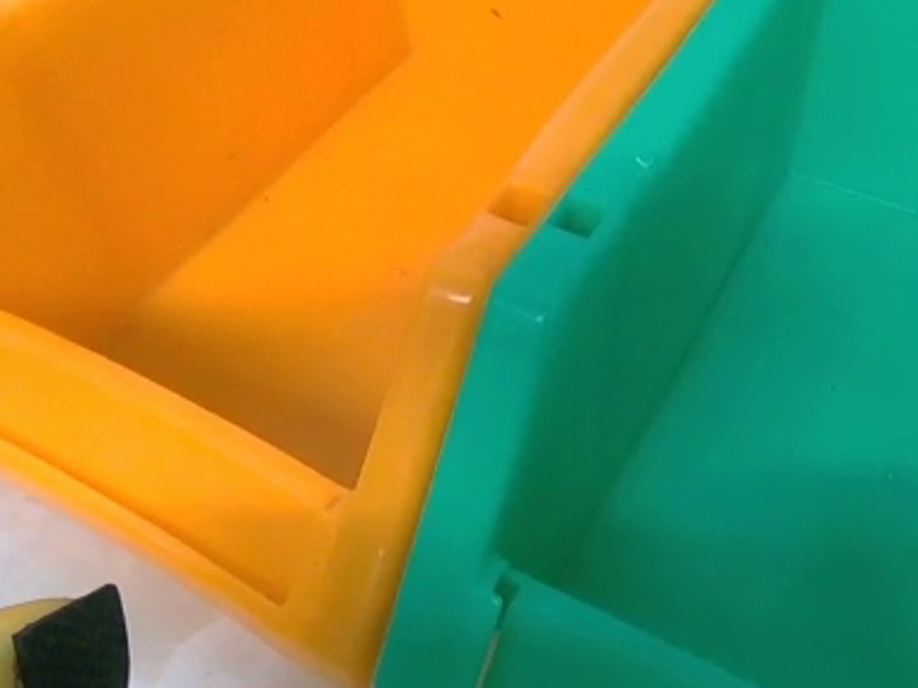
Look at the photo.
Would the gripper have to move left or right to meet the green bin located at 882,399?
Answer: Going by the photo, right.
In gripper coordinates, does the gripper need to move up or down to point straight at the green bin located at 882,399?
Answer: Move down.
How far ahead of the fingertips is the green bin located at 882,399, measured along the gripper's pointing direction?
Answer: 109 millimetres in the pointing direction.
